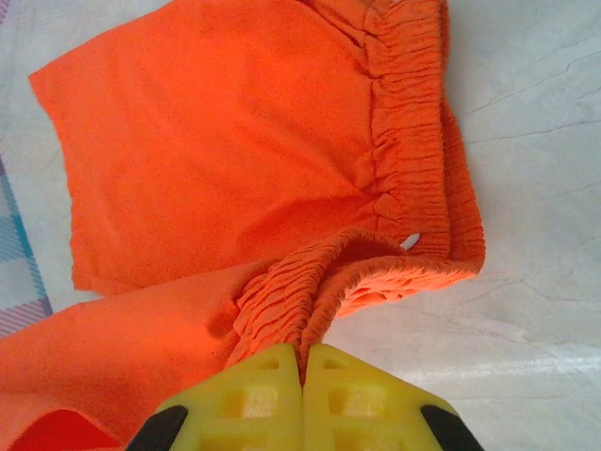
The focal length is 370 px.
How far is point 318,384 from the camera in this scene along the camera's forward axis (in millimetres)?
70

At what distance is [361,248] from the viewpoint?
0.162 m

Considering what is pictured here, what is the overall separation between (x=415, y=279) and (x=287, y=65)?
0.177 meters

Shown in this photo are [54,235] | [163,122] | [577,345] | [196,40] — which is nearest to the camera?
[577,345]

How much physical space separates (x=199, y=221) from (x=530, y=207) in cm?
26.4

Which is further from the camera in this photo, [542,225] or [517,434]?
[517,434]

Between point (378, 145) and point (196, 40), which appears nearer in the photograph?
point (378, 145)

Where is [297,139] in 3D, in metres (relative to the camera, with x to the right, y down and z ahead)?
(0.001, -0.063, 0.267)

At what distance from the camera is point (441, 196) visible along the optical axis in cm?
20.9

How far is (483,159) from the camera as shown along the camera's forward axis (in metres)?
0.207

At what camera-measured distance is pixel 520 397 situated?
21.8 centimetres

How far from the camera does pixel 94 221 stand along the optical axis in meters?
0.472

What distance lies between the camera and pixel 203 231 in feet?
1.141

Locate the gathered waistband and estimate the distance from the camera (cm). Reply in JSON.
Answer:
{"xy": [413, 141], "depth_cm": 21.7}

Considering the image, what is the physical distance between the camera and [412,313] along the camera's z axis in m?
0.249

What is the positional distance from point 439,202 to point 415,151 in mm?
33

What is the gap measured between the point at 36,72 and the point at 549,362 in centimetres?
61.3

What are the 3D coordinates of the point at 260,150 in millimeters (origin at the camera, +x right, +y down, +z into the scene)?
(-28, -60, 292)
